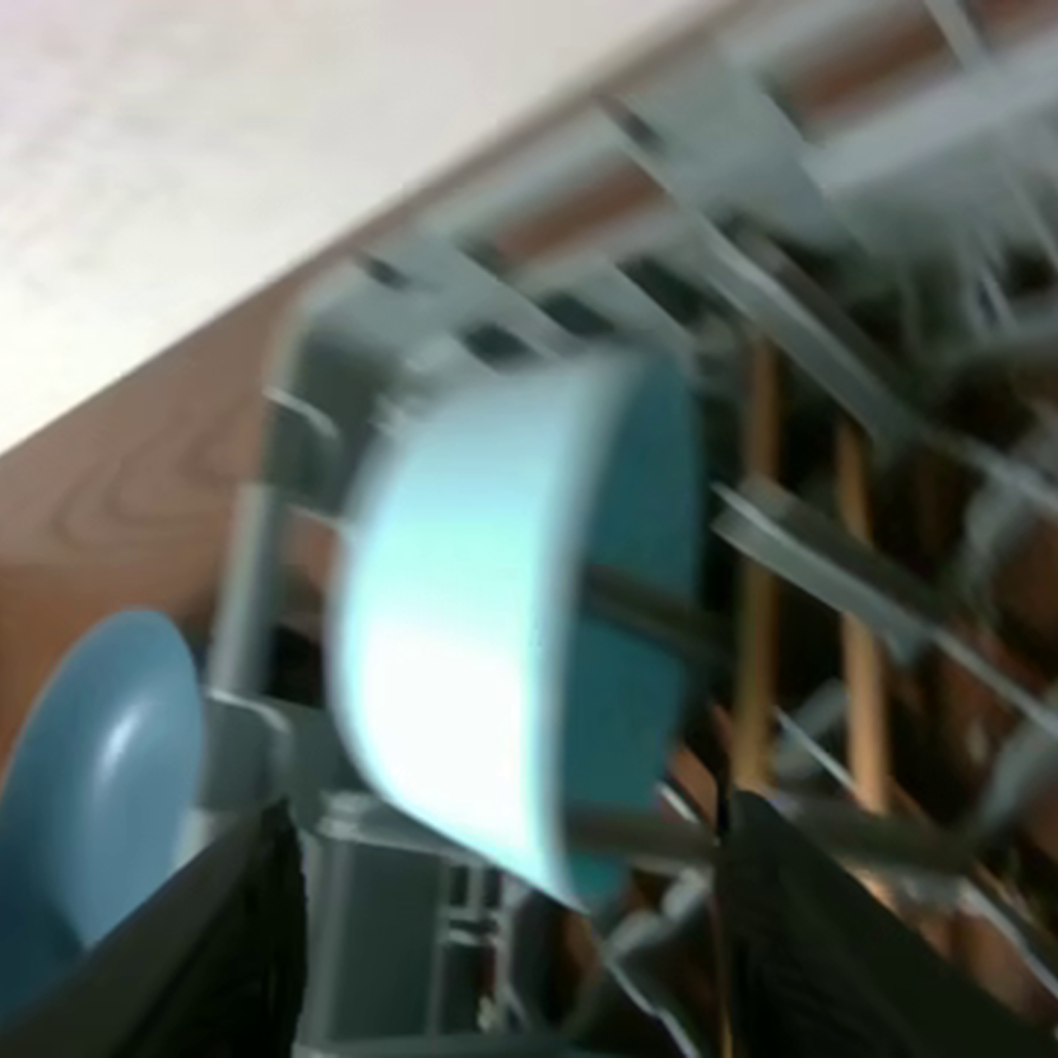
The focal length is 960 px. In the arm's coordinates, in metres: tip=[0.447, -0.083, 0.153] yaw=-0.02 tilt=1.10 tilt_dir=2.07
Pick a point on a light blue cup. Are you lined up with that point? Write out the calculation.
Light blue cup: pixel (506, 703)
Spot straight below the gripper: (995, 937)
Offset right in the image ≈ -0.038 m
Offset up in the image ≈ 0.033 m
Image right, in the arm's axes = (cos(yaw), sin(yaw)) = (cos(-0.02), sin(-0.02)) = (1.000, -0.020)
Image up, in the arm's axes = (-sin(yaw), cos(yaw)) = (0.020, 1.000)
Move = offset right × image right + offset up × image up = -0.038 × (1.000, -0.020) + 0.033 × (0.020, 1.000) = (-0.037, 0.034) m
Goal = tip + move = (0.447, -0.083) + (-0.037, 0.034) = (0.410, -0.049) m
Length of the move = √((-0.037)² + 0.034²) = 0.050 m
Lined up (within 0.02 m)? 0.050 ≥ 0.02, so no
